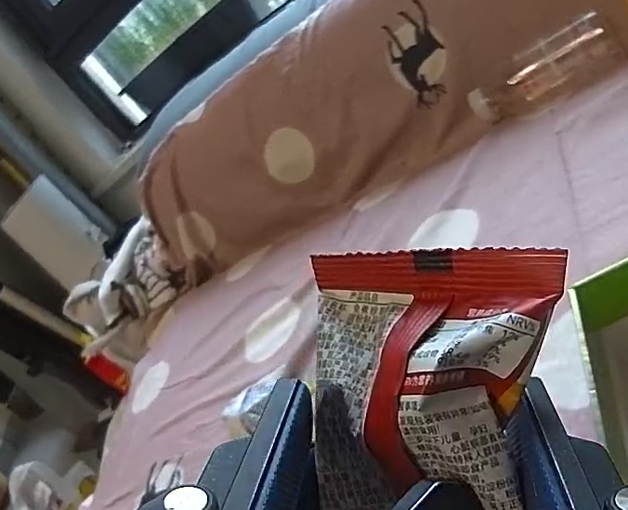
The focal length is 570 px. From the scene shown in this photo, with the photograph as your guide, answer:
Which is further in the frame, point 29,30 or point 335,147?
point 29,30

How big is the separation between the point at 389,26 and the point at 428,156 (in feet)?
0.492

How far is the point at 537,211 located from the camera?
0.408 metres

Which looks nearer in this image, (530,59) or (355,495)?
(355,495)

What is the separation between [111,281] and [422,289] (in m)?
0.763

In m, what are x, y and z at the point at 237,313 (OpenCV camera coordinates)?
(-0.086, 0.065, 0.634)

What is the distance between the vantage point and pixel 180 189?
2.530ft

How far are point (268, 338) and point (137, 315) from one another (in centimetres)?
35.5

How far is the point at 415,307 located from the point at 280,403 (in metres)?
0.035

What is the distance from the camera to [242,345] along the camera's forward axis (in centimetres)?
57.6

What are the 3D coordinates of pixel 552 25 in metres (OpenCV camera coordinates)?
(0.232, -0.231, 0.504)

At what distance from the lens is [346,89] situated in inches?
24.92

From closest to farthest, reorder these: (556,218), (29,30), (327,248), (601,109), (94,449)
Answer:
(556,218), (601,109), (327,248), (29,30), (94,449)

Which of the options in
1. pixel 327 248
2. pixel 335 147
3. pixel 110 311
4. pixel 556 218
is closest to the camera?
pixel 556 218

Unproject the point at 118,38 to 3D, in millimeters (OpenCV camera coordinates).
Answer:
(-534, -560, 1383)

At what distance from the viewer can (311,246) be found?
2.052 ft

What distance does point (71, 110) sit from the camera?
140.2 cm

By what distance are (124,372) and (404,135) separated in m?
0.831

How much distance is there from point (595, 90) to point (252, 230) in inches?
18.33

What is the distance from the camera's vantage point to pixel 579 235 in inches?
14.10

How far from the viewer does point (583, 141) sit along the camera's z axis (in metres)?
0.419

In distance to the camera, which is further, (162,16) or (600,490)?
(162,16)

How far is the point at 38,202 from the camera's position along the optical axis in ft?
3.916
